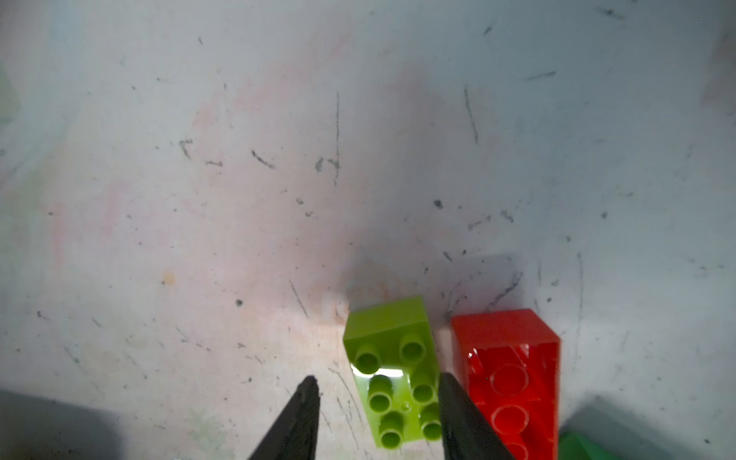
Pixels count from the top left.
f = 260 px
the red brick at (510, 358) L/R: right
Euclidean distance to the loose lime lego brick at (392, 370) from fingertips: 0.8 centimeters
